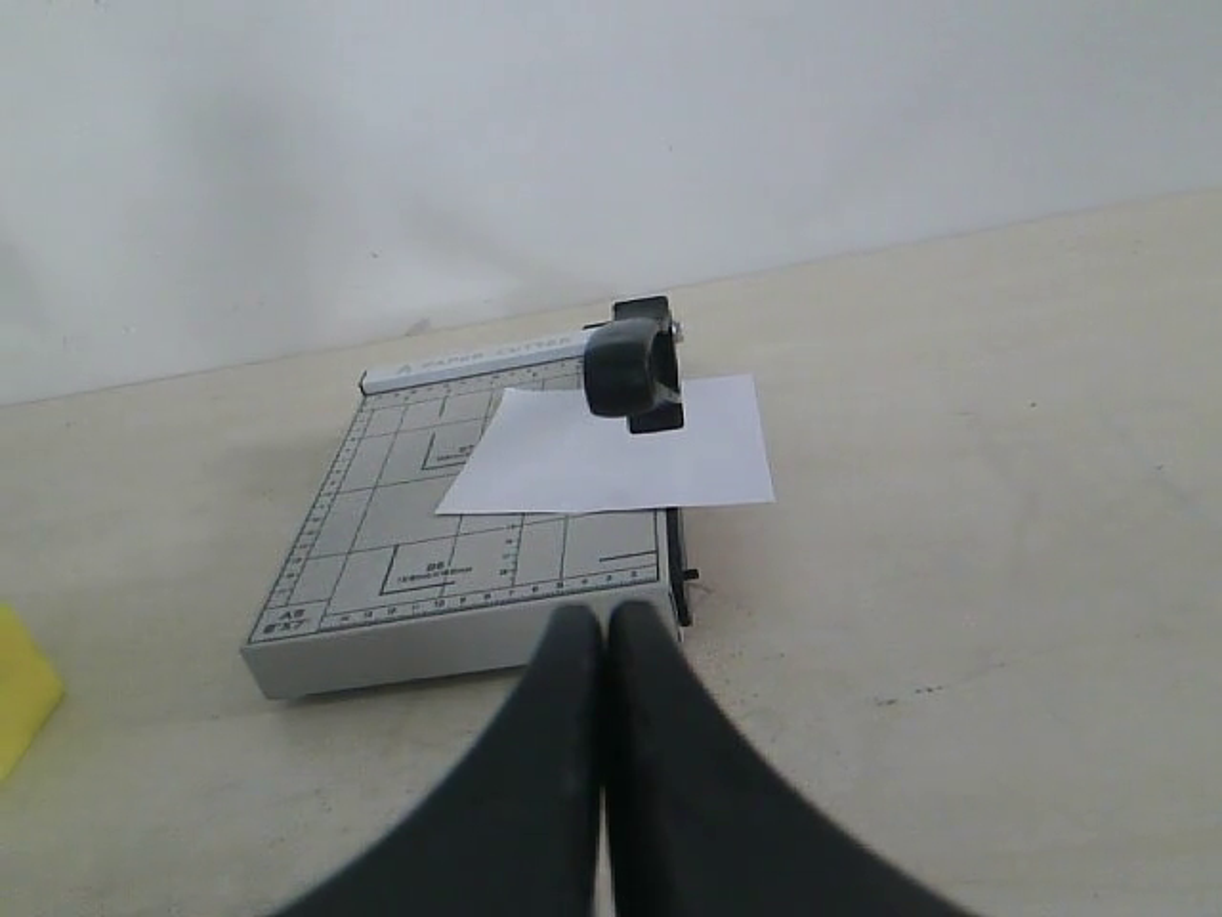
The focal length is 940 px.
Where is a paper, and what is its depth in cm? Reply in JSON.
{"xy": [548, 457], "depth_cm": 45.6}
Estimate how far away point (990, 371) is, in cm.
50.5
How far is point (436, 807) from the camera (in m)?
0.073
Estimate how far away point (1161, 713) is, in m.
0.314
